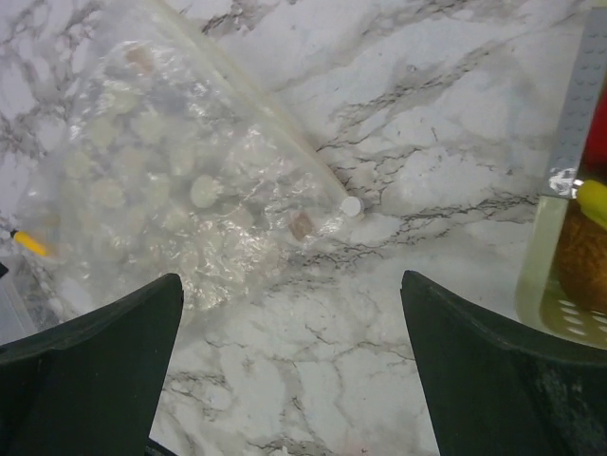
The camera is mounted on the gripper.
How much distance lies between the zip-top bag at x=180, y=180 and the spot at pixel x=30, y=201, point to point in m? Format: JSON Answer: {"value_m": 0.321}
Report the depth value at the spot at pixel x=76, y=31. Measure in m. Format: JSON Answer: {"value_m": 0.473}
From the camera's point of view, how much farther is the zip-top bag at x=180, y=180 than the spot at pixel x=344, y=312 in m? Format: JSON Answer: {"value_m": 0.085}
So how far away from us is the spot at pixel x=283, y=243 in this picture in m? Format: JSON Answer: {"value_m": 0.335}
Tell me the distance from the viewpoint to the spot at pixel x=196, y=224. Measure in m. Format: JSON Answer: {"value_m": 0.386}
